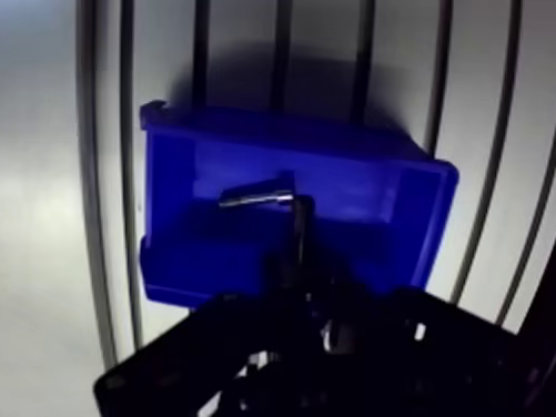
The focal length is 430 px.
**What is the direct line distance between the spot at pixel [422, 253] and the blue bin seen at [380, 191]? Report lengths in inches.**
2.8 inches.

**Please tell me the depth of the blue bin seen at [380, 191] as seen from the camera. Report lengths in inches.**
10.8 inches.

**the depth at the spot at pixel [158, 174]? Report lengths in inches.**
9.6 inches.

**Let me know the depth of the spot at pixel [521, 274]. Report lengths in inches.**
11.7 inches.

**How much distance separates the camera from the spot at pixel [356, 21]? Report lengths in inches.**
9.3 inches.

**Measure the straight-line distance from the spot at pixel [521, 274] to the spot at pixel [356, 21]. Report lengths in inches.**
8.9 inches.

